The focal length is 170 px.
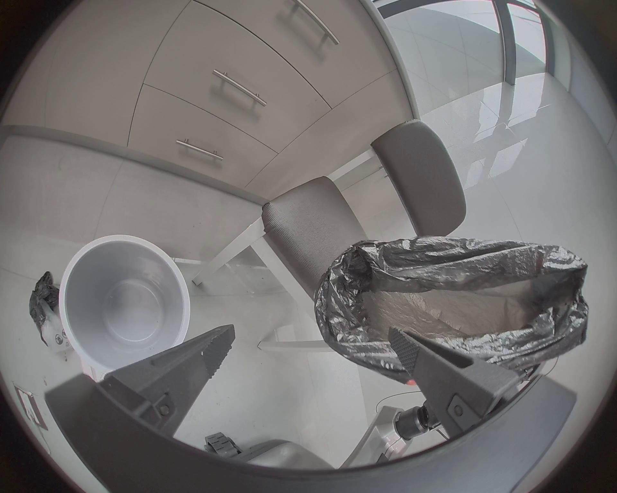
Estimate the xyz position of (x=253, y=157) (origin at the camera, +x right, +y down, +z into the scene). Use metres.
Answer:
(-0.188, -0.303, 0.507)

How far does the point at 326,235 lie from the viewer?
0.962 feet

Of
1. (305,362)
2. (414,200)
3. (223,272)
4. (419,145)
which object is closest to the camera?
(419,145)

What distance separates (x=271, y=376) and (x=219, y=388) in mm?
215

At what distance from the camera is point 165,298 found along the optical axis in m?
0.335

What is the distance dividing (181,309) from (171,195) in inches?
18.67

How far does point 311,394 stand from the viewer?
25.04 inches

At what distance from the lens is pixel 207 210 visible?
598mm

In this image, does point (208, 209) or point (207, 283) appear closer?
point (207, 283)

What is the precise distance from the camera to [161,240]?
16.80 inches

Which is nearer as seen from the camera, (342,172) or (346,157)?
(342,172)

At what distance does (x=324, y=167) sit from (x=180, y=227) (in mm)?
580

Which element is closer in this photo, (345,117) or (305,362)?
(345,117)

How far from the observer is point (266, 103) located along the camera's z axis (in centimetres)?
32.6

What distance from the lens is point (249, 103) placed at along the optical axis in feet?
1.085

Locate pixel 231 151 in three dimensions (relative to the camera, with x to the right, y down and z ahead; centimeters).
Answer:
(-24.6, -30.7, 45.9)

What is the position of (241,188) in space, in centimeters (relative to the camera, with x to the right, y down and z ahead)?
(-27.4, -24.2, 63.5)

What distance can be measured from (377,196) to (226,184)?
0.773 meters

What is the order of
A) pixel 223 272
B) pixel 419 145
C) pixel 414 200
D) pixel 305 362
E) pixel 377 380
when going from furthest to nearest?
pixel 377 380 → pixel 305 362 → pixel 223 272 → pixel 414 200 → pixel 419 145

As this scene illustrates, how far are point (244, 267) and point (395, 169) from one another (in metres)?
0.645

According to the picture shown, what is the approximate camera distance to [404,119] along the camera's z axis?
1.414ft

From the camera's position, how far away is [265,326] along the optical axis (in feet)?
2.035

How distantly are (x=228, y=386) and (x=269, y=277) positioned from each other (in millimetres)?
466
